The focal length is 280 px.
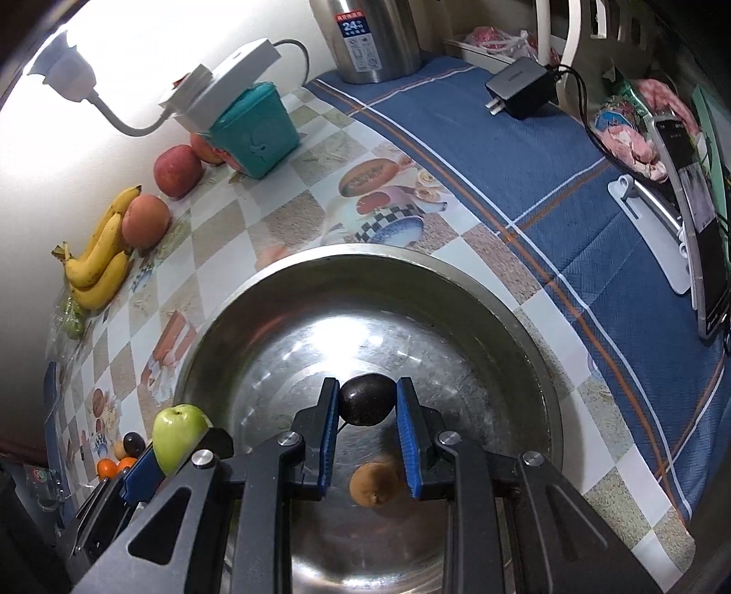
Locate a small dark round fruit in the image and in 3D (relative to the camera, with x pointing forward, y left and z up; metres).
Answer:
[367,405], at (0.114, -0.001, -0.038)

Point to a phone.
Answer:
(699, 220)

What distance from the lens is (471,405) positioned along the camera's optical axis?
140 mm

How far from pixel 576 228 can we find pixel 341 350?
18.8cm

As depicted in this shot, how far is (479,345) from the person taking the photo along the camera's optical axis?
13.8cm

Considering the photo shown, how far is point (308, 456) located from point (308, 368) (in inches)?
4.04

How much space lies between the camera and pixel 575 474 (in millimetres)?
107

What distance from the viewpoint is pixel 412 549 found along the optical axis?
0.390 feet

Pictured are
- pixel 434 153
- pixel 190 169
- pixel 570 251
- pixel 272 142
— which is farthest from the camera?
pixel 190 169

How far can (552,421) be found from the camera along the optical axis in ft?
0.322

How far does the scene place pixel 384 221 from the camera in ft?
0.635

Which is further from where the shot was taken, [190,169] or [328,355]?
[190,169]

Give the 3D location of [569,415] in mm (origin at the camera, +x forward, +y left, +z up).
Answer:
(120, -117, -57)

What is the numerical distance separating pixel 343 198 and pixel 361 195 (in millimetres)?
15

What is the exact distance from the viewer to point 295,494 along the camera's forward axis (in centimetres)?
6.7

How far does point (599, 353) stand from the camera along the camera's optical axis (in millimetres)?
125

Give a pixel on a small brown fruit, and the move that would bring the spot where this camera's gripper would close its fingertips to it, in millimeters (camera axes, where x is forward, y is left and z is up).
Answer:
[375, 485], offset (-9, -4, -47)

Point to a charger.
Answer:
[521,94]

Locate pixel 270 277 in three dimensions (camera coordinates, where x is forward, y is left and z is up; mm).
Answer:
(168, 59, 23)

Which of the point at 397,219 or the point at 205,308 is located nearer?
the point at 397,219

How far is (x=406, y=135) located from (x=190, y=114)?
0.199 metres
